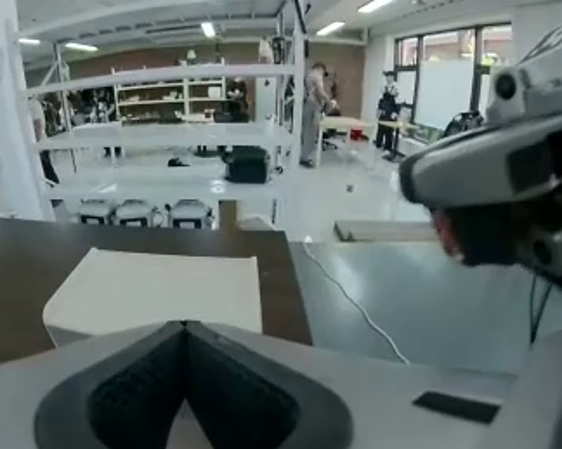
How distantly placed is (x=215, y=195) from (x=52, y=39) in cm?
186.5

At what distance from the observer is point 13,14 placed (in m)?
0.835

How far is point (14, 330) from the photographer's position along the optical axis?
239mm

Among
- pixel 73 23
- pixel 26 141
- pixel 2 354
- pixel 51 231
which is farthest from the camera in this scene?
pixel 26 141

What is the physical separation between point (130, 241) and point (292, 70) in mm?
1367

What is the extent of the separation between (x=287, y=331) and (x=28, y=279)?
456mm

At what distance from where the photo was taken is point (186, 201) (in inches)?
83.40

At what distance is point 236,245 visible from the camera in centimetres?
53.5

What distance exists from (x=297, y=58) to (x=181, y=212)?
4.557ft

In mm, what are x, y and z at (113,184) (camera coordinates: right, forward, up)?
(-1322, 1787, 314)

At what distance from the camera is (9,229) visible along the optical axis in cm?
42.5

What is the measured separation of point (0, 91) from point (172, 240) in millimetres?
1944

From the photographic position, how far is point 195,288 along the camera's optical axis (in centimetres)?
30.2

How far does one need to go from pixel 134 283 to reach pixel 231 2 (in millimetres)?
1674

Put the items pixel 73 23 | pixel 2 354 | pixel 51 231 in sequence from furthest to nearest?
pixel 73 23 > pixel 51 231 > pixel 2 354

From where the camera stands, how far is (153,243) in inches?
19.55

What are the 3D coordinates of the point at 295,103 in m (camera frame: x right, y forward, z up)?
(0.118, 1.509, 0.708)

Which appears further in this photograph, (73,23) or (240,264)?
(73,23)

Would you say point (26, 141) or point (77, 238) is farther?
point (26, 141)

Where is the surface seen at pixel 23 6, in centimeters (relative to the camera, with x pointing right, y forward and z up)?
(-330.8, 169.6, 318.0)

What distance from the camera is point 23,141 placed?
1223 millimetres

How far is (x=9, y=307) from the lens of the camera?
26.4 cm
